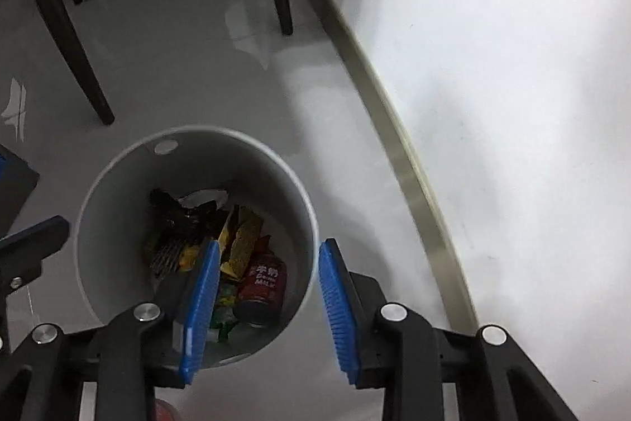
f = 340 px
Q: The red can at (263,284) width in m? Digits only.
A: 0.064
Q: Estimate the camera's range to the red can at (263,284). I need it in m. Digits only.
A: 0.466
